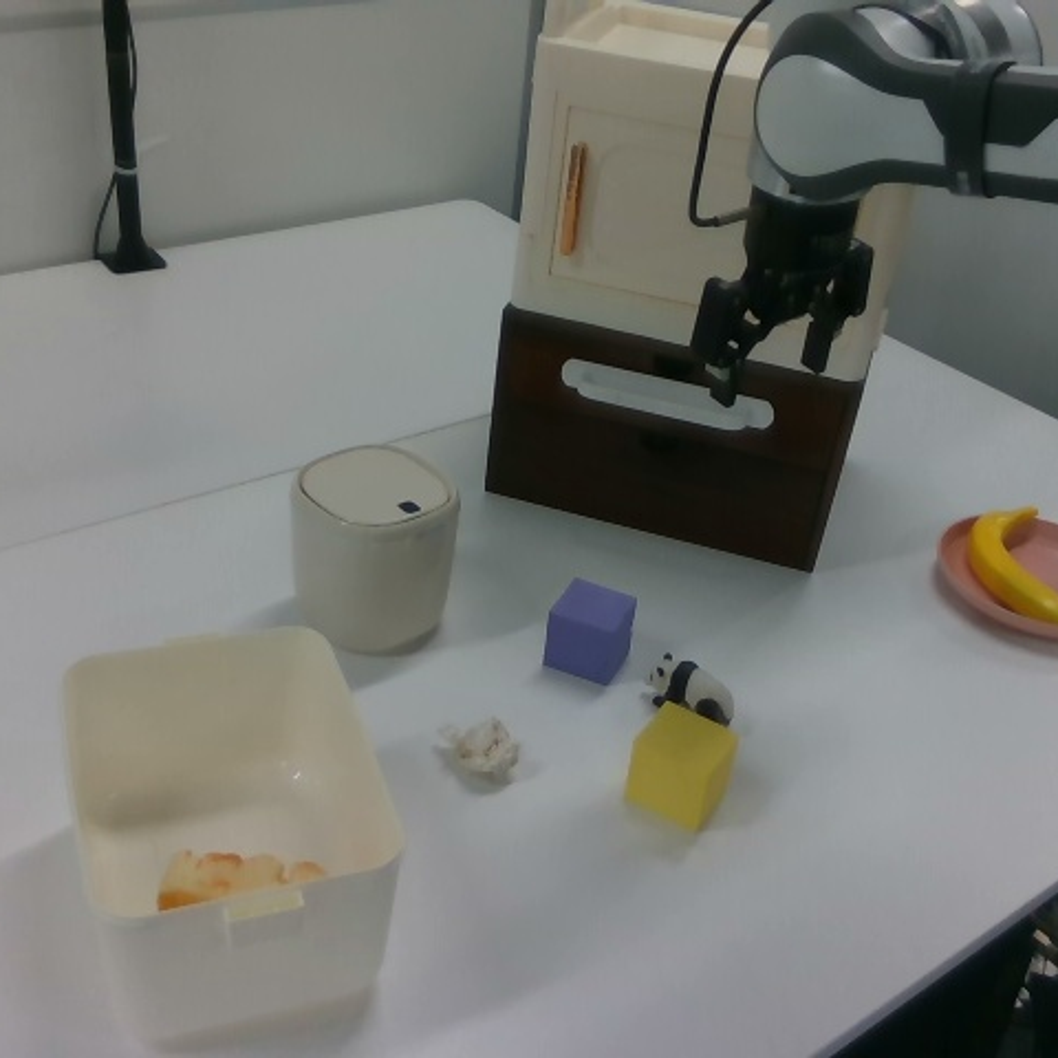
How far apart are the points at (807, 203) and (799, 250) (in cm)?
3.2
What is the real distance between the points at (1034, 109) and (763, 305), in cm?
32.0
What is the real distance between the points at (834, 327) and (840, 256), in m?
0.09
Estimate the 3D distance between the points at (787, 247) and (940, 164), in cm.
22.5
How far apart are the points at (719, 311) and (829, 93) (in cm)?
23.8
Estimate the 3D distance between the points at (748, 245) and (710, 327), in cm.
6.3
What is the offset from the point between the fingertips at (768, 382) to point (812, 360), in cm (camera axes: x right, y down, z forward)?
3.8, -1.9, 1.5
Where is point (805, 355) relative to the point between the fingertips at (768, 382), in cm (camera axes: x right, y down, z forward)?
3.4, -2.3, 2.0
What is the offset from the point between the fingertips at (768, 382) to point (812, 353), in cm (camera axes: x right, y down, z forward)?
3.7, -2.4, 1.2
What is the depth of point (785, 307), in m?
0.97
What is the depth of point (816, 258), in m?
0.93
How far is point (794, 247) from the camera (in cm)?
92.7
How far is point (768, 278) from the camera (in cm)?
95.3
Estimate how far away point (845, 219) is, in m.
0.92
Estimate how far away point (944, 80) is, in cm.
68.9
